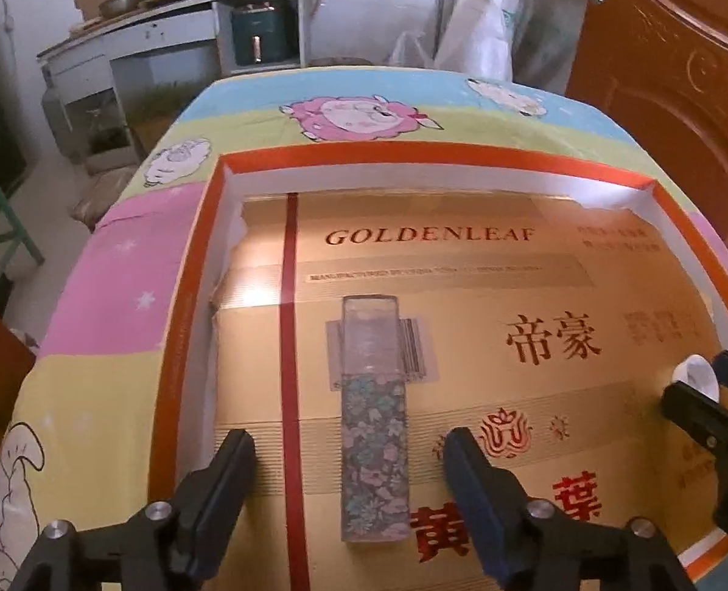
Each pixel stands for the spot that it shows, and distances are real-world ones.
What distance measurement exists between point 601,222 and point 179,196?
274mm

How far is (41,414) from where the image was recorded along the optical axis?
113mm

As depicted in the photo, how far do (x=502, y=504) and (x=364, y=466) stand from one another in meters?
0.040

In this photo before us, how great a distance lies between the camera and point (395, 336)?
0.120 meters

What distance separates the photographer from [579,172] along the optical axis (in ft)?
0.684

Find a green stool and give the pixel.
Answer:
[17, 227]

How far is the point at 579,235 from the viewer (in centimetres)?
19.6

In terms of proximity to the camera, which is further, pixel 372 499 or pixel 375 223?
pixel 375 223

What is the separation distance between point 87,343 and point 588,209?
0.995ft

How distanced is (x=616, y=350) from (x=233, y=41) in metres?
1.659

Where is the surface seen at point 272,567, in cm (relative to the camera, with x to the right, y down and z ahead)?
(-2.9, 8.5, 9.2)

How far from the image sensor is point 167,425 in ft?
0.322

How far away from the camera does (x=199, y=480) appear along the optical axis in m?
0.081

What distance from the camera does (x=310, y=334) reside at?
142 millimetres

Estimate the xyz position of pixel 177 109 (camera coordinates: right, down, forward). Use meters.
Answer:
(-0.828, -0.877, 1.397)

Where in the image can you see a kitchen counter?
(173,29)

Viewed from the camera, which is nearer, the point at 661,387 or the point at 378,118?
the point at 661,387

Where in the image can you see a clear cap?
(371, 338)

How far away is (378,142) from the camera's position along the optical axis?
0.624 feet

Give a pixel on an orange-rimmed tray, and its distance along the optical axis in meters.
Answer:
[185,303], 0.126 meters

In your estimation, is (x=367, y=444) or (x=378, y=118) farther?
(x=378, y=118)
